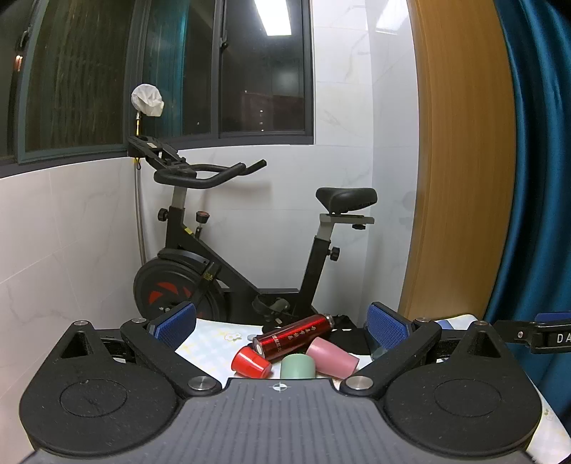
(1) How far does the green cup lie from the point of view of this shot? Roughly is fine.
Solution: 0.45 m.
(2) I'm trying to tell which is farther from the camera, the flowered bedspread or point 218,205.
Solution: I don't see a flowered bedspread.
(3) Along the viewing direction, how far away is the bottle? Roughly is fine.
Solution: 0.55 m.
